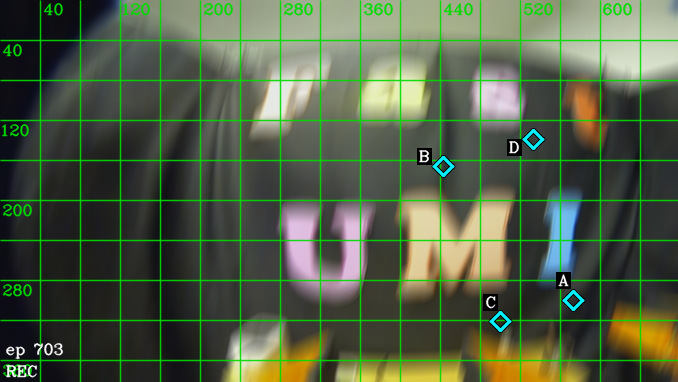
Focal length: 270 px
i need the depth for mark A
21.2 in
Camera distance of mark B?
27.2 in
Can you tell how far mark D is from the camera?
24.9 in
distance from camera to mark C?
24.0 in
